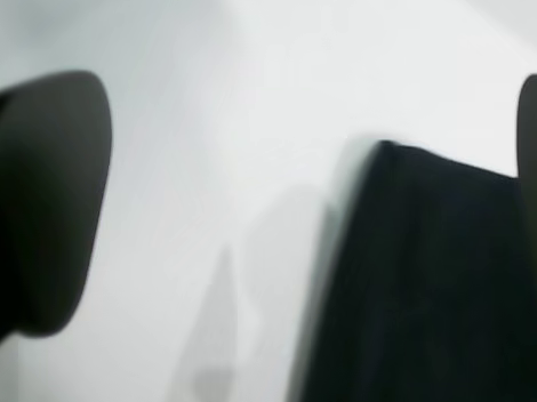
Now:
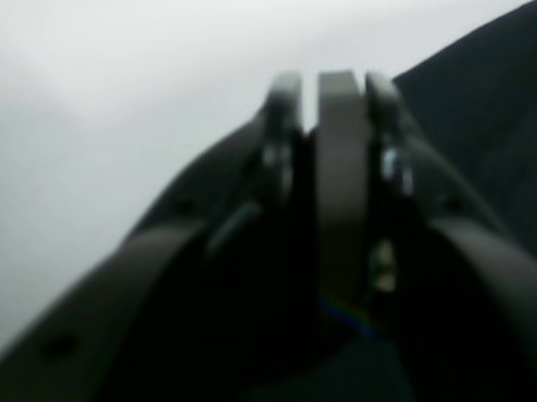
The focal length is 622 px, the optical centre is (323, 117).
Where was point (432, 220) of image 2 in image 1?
on the gripper
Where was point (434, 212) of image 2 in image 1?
on the gripper
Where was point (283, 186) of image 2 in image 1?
on the gripper
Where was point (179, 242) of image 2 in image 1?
on the gripper
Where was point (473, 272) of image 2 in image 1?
on the gripper
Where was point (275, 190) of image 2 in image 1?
on the gripper
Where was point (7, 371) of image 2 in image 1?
on the gripper
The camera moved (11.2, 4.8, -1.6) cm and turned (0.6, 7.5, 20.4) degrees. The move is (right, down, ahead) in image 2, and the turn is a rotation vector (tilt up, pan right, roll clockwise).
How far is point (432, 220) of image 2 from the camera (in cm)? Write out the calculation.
In image 1: it moves with the camera, so can't triangulate
Depth ≈ 8.3 cm
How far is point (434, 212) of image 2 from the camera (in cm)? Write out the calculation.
In image 1: it moves with the camera, so can't triangulate
Depth ≈ 8.4 cm
